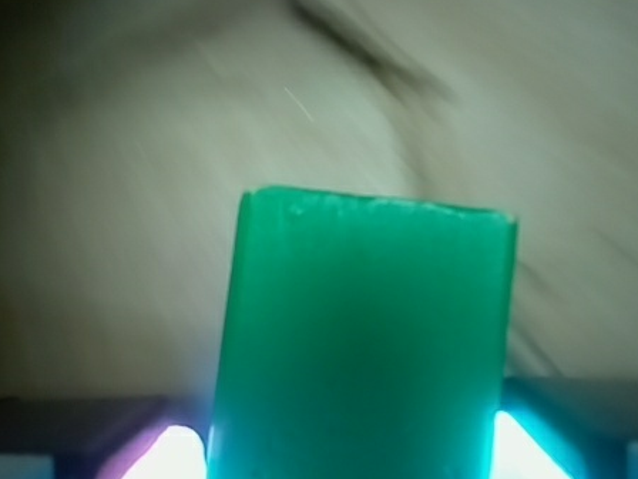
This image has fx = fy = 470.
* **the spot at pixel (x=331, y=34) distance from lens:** 0.07m
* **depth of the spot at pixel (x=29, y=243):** 0.07m
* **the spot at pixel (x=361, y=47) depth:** 0.07m
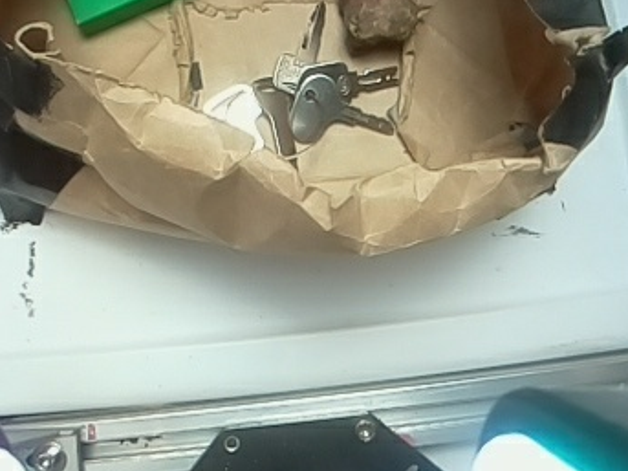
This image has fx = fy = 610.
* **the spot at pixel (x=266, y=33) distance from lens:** 0.30m
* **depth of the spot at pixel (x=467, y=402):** 0.29m
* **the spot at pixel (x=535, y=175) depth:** 0.19m
